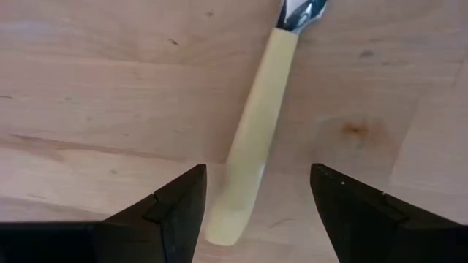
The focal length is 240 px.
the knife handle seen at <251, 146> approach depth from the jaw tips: 5 mm
